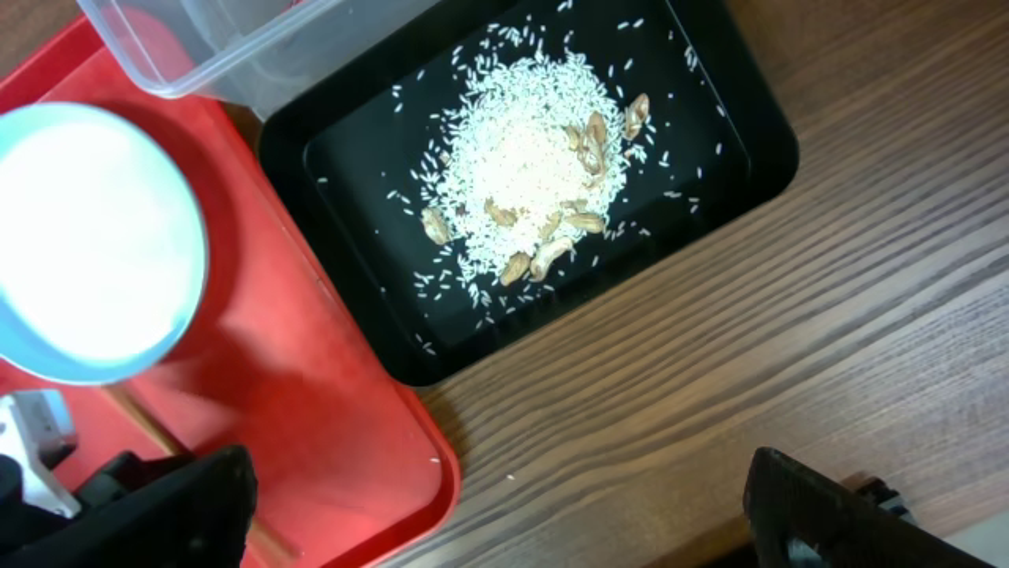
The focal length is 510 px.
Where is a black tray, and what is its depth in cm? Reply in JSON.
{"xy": [341, 147], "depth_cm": 33.4}
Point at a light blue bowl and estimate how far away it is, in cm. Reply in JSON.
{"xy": [29, 352], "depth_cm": 36.1}
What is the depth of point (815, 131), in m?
0.314
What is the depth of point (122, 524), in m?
0.063
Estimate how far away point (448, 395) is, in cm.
35.5
